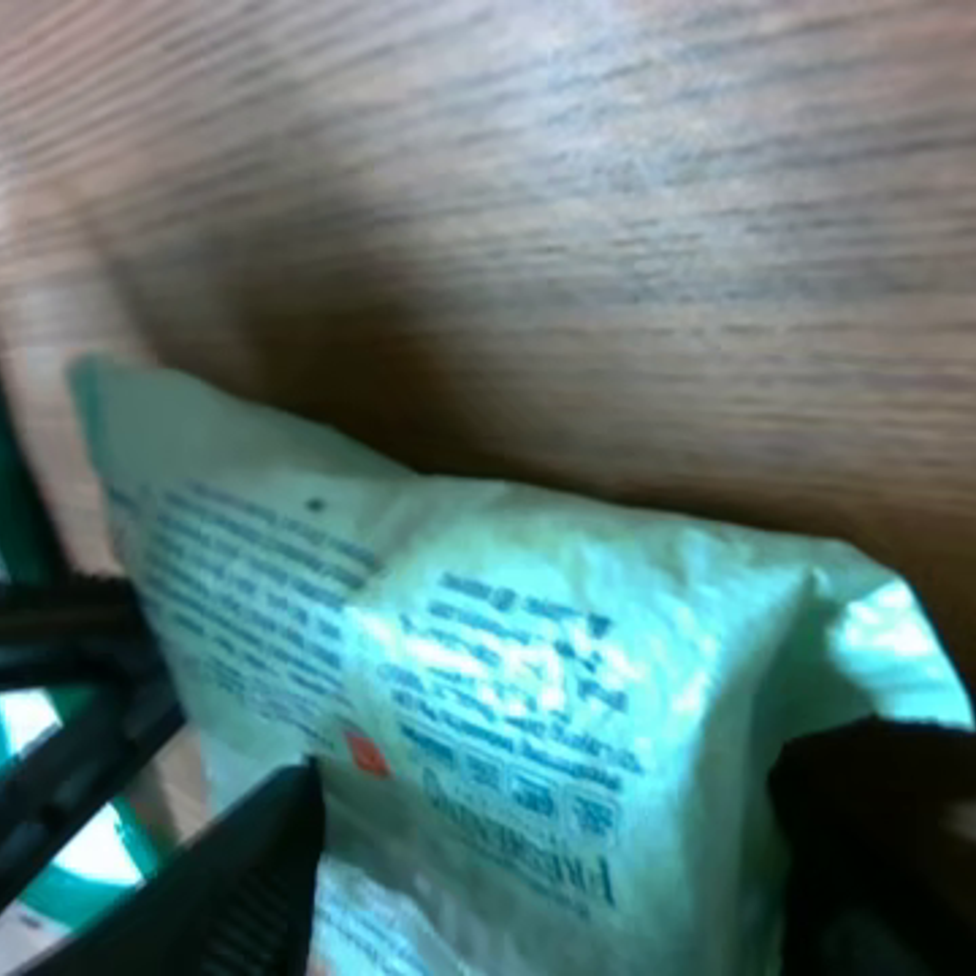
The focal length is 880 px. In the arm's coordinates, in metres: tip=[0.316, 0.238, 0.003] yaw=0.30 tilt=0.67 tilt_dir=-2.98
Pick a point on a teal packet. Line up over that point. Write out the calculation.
Teal packet: at (543, 660)
Where the gripper would land: (537, 808)
Offset right in the picture ≈ 0.006 m
Offset up in the picture ≈ 0.023 m
Picture right, in the arm's axes = (cos(yaw), sin(yaw)) = (cos(0.30), sin(0.30)) = (0.955, 0.296)
Picture up, in the arm's axes = (-sin(yaw), cos(yaw)) = (-0.296, 0.955)
Move = offset right × picture right + offset up × picture up = 0.006 × (0.955, 0.296) + 0.023 × (-0.296, 0.955) = (-0.001, 0.024) m
New position = tip + move = (0.316, 0.238) + (-0.001, 0.024) = (0.315, 0.262) m
Distance to move = √((-0.001)² + 0.024²) = 0.024 m
Already lined up (within 0.02 m)? 0.024 ≥ 0.02, so no
